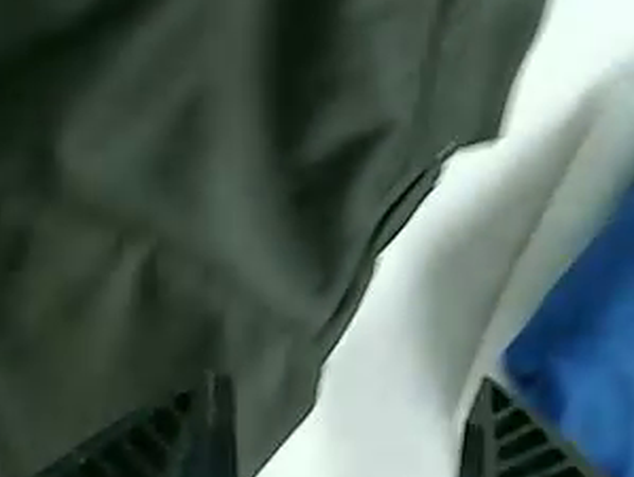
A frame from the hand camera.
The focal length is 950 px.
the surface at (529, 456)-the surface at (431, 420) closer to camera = surface at (529, 456)
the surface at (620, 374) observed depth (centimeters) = 21.0
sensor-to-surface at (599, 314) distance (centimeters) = 21.9
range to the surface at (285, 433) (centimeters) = 22.7
